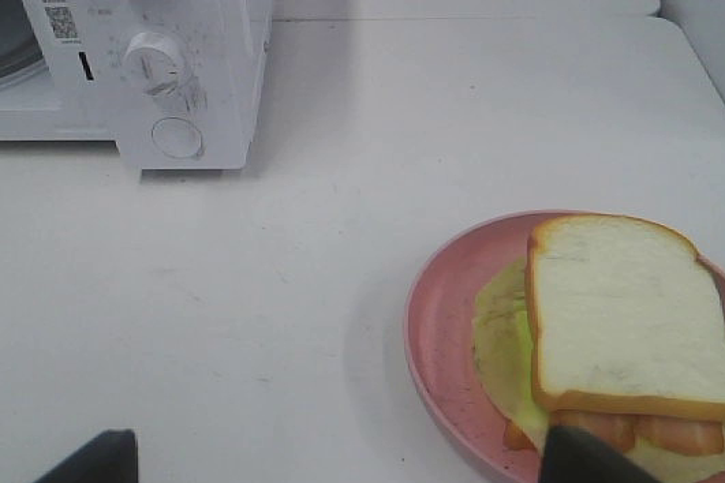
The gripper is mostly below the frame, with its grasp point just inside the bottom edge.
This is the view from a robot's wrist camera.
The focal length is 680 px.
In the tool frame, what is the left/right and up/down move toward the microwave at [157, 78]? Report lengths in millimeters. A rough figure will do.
left 107 millimetres / up 50 millimetres
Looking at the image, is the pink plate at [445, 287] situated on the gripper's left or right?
right
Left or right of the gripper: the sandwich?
right
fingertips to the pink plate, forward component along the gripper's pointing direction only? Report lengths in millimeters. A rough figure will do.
320 millimetres
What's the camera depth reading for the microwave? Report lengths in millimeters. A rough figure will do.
437 millimetres
